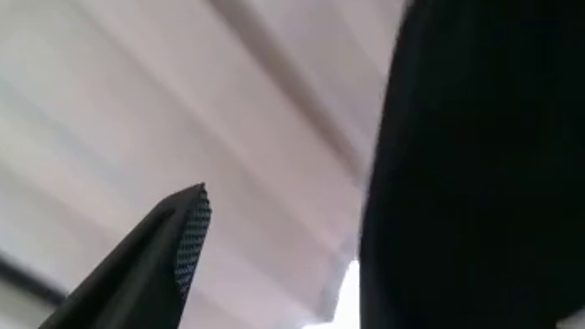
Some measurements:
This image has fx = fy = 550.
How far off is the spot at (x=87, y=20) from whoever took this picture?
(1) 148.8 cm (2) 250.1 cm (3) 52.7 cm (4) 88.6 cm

(4)

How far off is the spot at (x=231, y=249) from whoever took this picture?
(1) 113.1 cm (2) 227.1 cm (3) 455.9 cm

(1)

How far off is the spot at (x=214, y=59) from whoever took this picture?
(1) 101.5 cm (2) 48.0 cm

(1)

